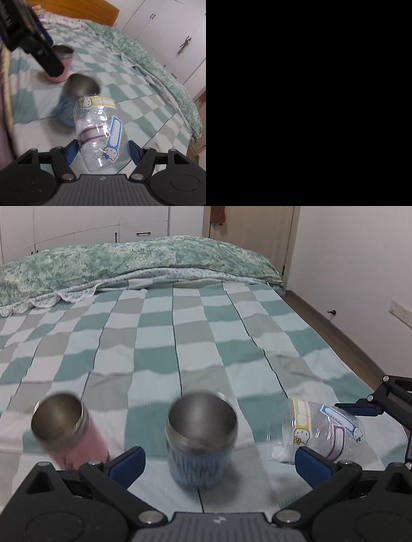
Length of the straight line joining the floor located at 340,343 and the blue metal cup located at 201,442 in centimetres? 178.9 centimetres.
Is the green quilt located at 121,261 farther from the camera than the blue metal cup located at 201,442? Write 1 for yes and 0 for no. 1
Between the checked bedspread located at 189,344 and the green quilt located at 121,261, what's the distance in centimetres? 60.5 centimetres.
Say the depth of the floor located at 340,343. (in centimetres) 163.4 centimetres.
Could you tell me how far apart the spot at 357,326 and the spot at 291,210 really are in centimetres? 132.9 centimetres.
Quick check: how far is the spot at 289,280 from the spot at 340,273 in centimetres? 77.9 centimetres.
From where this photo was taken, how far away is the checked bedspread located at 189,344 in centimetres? 57.0 centimetres.
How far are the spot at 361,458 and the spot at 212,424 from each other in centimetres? 26.5 centimetres.
